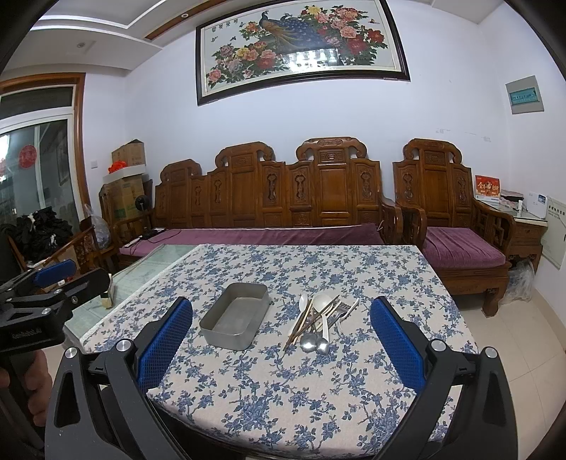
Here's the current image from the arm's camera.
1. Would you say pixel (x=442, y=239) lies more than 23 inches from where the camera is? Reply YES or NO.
YES
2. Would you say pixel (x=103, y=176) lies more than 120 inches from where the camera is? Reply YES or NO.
NO
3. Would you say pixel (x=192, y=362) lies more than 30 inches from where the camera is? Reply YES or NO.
NO
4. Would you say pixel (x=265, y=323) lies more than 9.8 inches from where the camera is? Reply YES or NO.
YES
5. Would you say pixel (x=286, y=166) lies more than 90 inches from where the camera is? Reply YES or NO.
NO
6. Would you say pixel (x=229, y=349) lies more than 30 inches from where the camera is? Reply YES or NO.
NO
